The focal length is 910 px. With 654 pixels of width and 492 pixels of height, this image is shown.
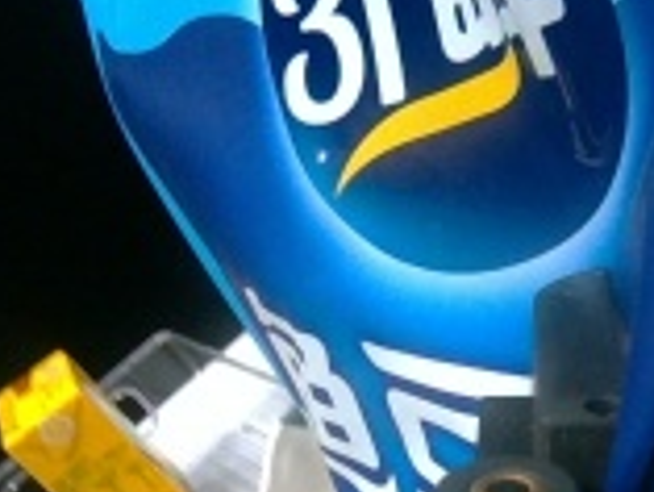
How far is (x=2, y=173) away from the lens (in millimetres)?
1211

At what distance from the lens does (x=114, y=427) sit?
0.452 meters

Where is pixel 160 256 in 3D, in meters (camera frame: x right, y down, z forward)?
(-0.218, 0.016, 1.311)

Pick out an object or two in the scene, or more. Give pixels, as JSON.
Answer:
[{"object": "pouch", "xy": [476, 60]}]

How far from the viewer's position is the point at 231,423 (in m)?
0.556

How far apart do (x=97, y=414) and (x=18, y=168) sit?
83.2cm

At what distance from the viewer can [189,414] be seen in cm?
55.3

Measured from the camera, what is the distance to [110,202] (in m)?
1.273

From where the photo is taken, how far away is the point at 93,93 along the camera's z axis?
1.246m

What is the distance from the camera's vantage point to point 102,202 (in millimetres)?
1267

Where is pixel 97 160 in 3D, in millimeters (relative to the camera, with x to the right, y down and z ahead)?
(-284, -107, 1259)

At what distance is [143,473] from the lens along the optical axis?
0.461m

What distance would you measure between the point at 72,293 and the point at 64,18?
34.4cm

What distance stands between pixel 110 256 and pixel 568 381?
1233 millimetres
